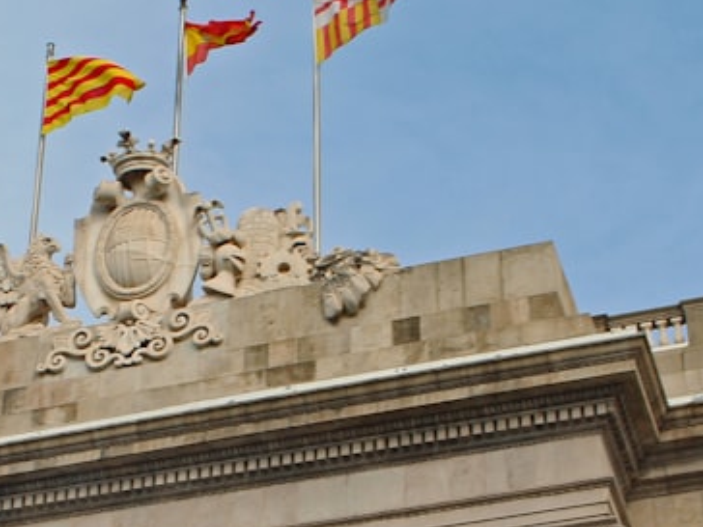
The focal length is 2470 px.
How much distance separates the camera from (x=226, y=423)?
28311 mm

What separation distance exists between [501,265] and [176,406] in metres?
4.20

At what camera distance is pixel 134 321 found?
30646 millimetres

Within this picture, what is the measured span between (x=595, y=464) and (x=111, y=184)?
27.0ft

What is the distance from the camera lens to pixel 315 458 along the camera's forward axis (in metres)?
28.2

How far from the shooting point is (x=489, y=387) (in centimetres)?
2753

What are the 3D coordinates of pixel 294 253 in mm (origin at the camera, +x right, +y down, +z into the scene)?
(-706, -119, 30655)

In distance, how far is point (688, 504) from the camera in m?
28.3

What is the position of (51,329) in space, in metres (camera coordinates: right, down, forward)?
(-3.81, 0.83, 31.20)

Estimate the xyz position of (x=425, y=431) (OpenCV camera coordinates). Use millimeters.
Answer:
(834, 1890, 27864)

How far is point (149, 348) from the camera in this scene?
99.5ft

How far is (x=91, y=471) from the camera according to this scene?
28.9 m

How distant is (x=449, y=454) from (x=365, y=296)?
271 cm

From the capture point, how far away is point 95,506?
29.0m

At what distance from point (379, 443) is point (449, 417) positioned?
860 millimetres

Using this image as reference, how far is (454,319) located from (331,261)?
185 centimetres

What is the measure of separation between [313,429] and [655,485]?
3989 mm

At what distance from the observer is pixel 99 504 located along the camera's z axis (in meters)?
29.0
